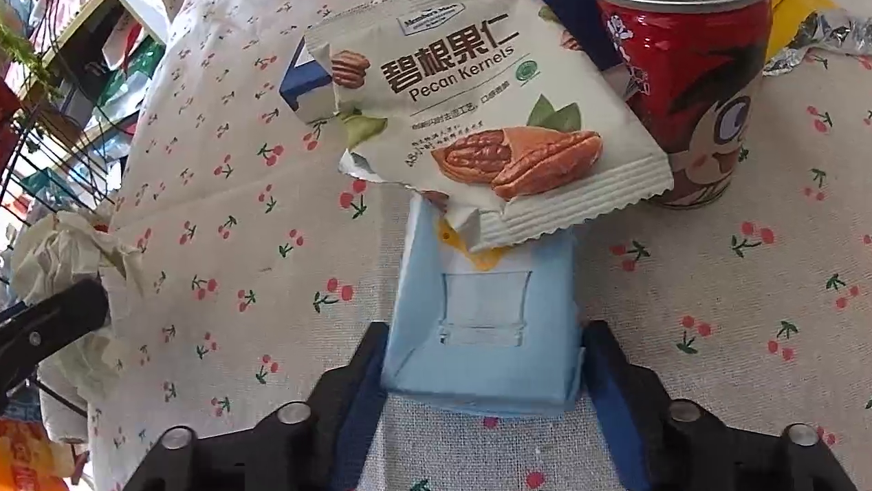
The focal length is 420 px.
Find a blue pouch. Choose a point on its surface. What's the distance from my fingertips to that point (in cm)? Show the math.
Where the fingertips would meet: at (493, 339), depth ≈ 12.9 cm
Blue pouch: at (485, 337), depth ≈ 9.8 cm
Ahead = object depth - fingertip depth = 9.8 - 12.9 = -3.1 cm
Right of the fingertips ≈ -0.2 cm
Down from the fingertips ≈ -1.0 cm
Total distance = √(ahead² + right² + down²) = √((-3.1)² + (-0.2)² + (-1.0)²) = 3.3 cm
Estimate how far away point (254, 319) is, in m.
0.152
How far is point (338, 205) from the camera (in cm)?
16.6
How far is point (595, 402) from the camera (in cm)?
9.6
